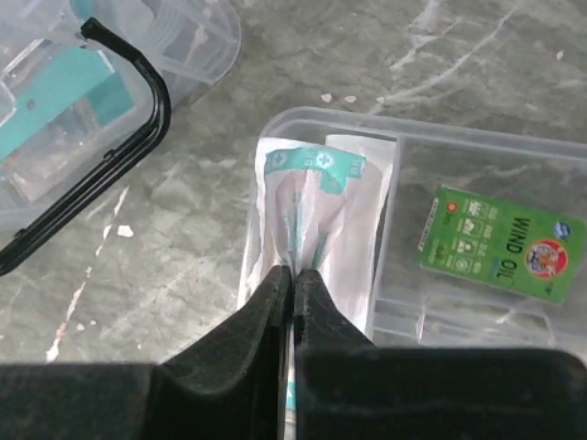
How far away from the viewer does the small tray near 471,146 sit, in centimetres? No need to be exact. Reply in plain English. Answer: The range from the camera to the small tray near 471,146 is 21 cm.
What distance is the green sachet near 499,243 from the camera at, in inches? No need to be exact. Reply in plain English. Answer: In this image, the depth of the green sachet near 499,243 is roughly 7 in.
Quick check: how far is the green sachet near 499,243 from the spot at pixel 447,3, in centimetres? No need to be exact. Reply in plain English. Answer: The estimated distance from the spot at pixel 447,3 to the green sachet near 499,243 is 10 cm.
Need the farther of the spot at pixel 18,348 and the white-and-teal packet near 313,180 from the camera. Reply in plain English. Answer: Of the spot at pixel 18,348 and the white-and-teal packet near 313,180, the camera is farther from the spot at pixel 18,348.
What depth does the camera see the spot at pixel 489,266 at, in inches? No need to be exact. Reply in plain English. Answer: From the viewpoint of this photo, the spot at pixel 489,266 is 7 in away.
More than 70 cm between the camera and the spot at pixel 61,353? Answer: No
